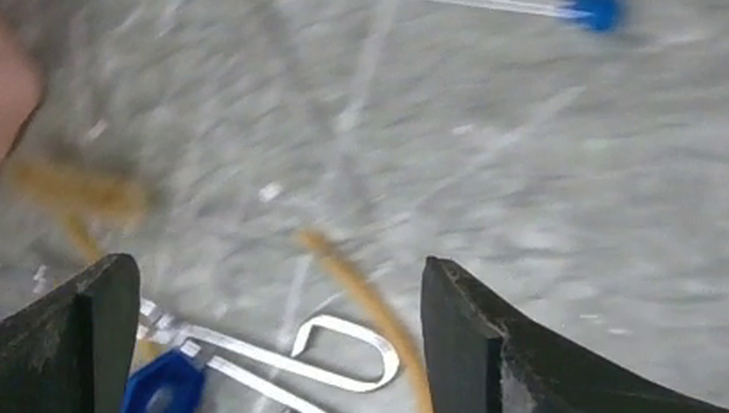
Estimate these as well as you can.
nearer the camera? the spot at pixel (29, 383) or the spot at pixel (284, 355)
the spot at pixel (29, 383)
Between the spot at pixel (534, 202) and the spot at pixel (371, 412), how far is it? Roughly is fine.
0.12 meters
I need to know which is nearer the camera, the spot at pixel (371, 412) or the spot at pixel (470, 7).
the spot at pixel (470, 7)
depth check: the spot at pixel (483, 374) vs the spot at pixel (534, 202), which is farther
the spot at pixel (534, 202)
